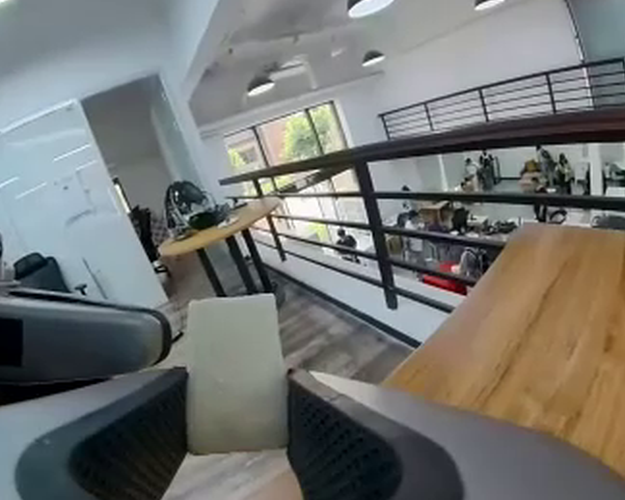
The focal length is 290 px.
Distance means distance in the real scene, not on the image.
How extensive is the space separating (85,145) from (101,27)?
125.7cm

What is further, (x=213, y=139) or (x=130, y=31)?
(x=213, y=139)

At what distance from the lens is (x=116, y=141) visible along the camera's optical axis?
158.21 inches

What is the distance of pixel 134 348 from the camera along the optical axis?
99 millimetres

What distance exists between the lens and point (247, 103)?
211.42 inches

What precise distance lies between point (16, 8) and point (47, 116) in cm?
111.6

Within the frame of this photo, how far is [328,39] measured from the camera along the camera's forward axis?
17.918 ft

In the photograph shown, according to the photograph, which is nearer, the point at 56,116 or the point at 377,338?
the point at 377,338

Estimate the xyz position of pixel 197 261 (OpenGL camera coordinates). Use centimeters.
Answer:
(-155.4, -17.1, -376.9)

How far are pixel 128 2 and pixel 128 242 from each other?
2574mm

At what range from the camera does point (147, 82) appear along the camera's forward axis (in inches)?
98.64

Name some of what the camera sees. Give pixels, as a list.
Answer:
- metal railing (529, 141)
- block (236, 371)

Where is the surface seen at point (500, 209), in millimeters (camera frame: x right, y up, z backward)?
(4690, 931, -6934)

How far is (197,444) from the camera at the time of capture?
9.5 cm

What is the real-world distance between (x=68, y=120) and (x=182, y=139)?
3.918ft

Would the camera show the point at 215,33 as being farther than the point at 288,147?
No

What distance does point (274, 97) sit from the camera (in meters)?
5.715

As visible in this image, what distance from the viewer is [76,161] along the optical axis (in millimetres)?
2121
